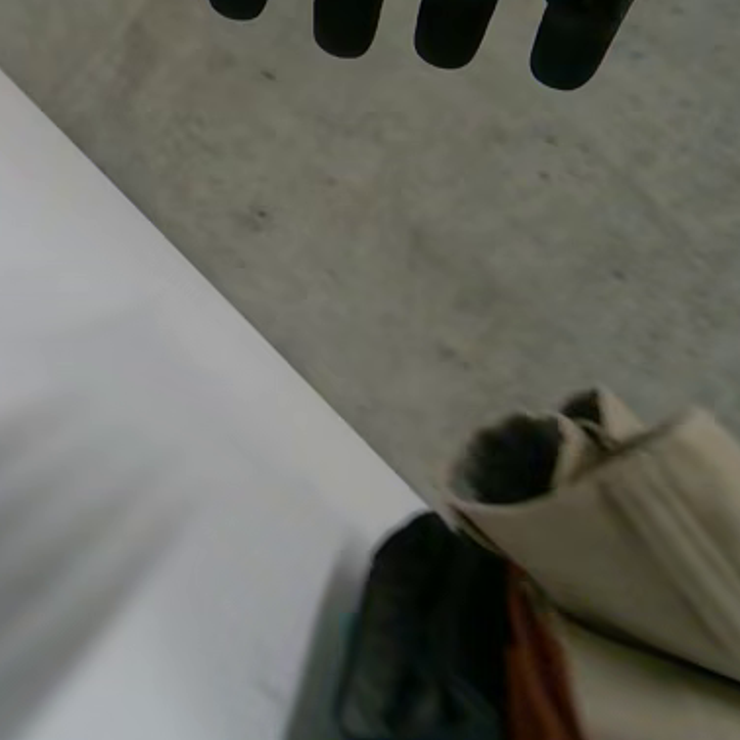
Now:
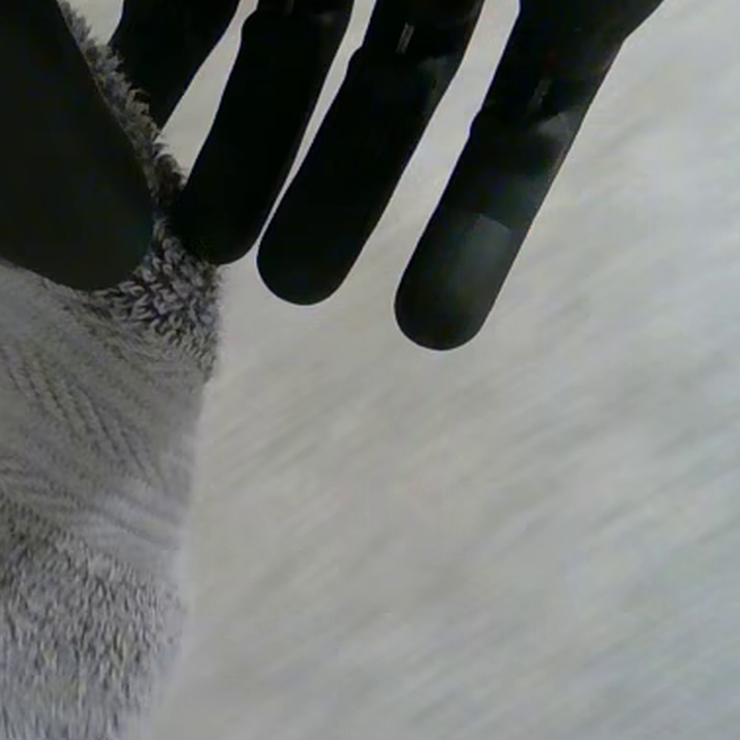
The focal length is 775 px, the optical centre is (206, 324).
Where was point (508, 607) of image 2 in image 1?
out of view
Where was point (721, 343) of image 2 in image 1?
out of view
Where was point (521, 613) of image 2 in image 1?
out of view
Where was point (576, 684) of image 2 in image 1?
out of view
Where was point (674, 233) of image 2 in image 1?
out of view
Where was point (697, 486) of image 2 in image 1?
out of view
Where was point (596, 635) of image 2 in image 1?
out of view
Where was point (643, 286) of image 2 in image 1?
out of view
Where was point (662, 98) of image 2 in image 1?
out of view
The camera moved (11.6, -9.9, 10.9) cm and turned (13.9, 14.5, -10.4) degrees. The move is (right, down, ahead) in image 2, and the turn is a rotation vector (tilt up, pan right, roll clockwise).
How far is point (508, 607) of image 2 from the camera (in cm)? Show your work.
Match in image 1: out of view, so can't triangulate
Depth by eye ≈ 54.8 cm
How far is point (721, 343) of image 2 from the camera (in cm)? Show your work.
Match in image 1: out of view, so can't triangulate
Depth by eye ≈ 56.1 cm
